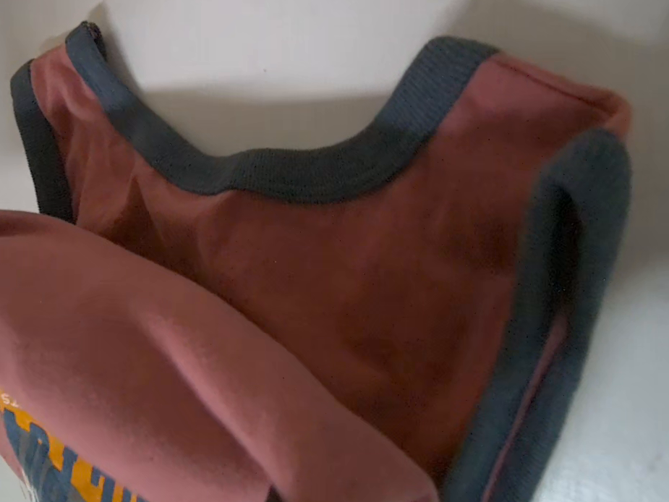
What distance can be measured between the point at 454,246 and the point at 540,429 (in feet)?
0.155

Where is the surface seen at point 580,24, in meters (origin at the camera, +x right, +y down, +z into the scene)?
(0.056, -0.049, 0.114)

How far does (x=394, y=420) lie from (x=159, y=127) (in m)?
0.149

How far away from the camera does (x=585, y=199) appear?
0.109 metres

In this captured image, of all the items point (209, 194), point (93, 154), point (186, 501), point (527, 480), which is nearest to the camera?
point (186, 501)

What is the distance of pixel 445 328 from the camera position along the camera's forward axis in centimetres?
13.5

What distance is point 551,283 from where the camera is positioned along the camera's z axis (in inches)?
4.61

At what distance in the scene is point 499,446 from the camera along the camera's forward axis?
0.424ft

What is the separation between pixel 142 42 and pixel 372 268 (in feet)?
0.491

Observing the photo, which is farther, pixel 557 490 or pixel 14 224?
pixel 14 224

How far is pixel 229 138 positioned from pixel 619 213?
0.131 metres

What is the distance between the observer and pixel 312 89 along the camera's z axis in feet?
0.521

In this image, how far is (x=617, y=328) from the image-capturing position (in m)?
0.120

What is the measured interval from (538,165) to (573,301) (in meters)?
0.031

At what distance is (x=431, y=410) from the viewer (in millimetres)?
137

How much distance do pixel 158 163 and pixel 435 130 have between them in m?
0.123

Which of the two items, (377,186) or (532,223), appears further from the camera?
(377,186)

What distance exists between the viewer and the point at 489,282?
128 mm

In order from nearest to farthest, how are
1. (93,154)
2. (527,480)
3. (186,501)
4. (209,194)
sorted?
1. (186,501)
2. (527,480)
3. (209,194)
4. (93,154)

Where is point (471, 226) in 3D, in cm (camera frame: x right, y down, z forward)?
(3.5, -0.6, 12.8)

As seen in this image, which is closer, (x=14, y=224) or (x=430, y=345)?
(x=430, y=345)

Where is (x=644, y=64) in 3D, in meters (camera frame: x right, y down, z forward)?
(0.067, -0.038, 0.109)

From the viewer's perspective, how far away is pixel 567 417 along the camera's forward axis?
0.127 meters
